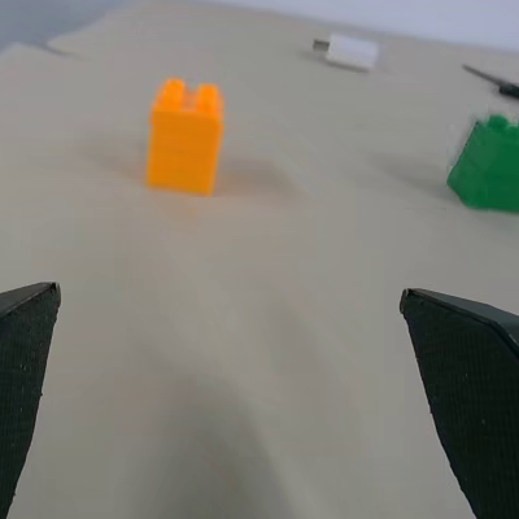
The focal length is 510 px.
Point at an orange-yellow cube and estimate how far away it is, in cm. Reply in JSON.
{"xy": [186, 135], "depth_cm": 22.1}
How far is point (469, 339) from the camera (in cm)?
8.0
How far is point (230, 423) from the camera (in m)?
0.127
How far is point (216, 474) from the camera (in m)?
0.116
